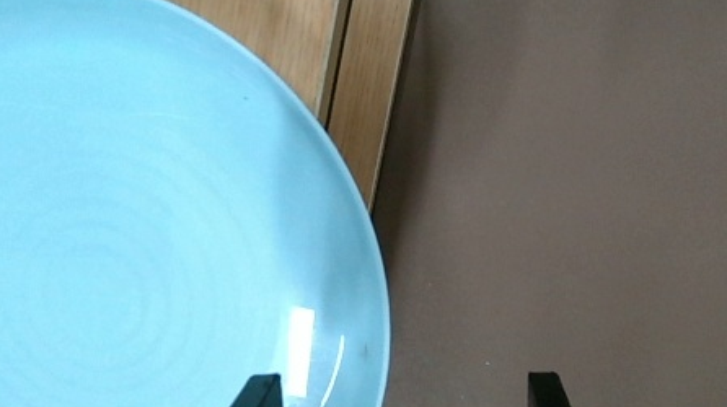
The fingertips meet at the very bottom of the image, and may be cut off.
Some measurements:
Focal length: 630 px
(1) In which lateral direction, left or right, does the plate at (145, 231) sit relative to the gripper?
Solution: Left.
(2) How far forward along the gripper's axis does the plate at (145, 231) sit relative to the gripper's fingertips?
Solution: 0.022 m.
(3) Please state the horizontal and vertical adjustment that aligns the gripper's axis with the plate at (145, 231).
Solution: Left by 0.075 m, then up by 0.040 m.
